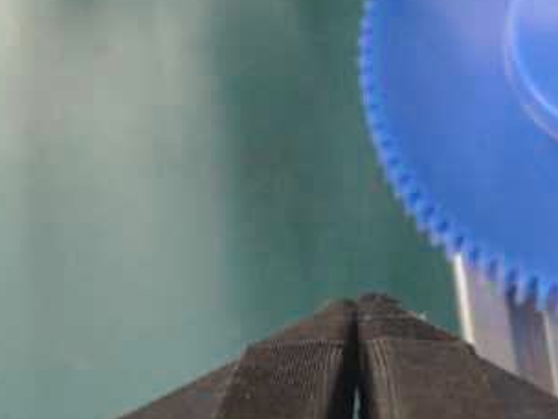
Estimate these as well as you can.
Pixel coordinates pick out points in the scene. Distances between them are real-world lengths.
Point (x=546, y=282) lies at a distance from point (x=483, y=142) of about 3.4 cm.
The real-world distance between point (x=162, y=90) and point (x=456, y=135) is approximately 10.3 cm.
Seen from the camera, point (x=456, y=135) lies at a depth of 26.0 cm.
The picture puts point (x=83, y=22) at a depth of 34.6 cm.
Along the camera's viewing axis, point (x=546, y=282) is 24.8 cm out.
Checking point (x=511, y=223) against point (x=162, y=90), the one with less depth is point (x=511, y=223).
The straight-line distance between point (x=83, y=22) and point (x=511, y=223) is 15.0 cm.
